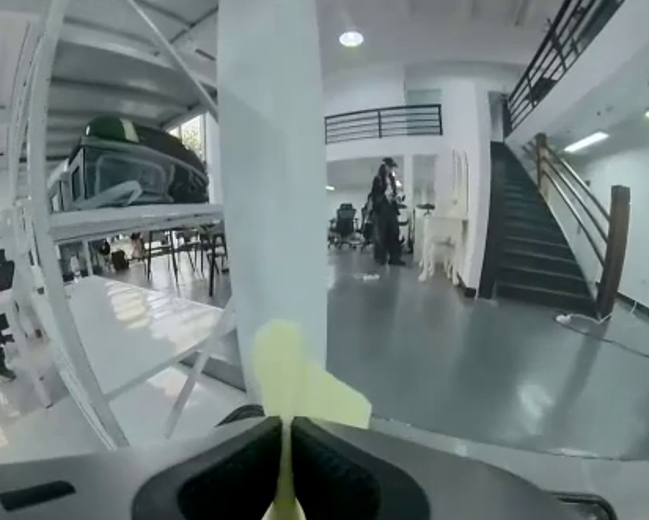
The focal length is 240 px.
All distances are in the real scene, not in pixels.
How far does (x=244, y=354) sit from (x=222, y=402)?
437 millimetres

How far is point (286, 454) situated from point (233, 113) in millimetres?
735

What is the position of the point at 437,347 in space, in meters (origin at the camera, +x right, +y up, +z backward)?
(0.790, -0.573, -1.488)

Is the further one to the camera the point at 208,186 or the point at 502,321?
the point at 502,321

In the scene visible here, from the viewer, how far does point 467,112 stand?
92.88 inches

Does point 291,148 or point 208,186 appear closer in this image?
point 291,148

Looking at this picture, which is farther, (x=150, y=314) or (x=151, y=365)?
(x=150, y=314)

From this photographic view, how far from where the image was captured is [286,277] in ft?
2.20

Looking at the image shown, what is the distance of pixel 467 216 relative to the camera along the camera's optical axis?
8.110 feet

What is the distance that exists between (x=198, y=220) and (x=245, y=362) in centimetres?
56.5

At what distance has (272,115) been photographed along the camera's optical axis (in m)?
0.57

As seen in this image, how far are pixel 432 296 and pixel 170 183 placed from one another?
7.965ft

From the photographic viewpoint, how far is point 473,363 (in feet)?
4.28

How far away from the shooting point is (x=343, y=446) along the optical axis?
0.07 m

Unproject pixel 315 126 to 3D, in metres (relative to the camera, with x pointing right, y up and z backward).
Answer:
(-0.021, 0.414, -0.706)

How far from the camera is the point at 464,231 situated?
8.396ft

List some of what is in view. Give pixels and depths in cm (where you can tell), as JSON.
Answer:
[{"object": "cloth", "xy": [283, 379], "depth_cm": 11.2}, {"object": "shiny floor", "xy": [531, 382]}, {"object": "staircase", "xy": [549, 227]}, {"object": "white post", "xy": [271, 146], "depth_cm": 57.5}]

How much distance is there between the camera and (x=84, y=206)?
1.125ft
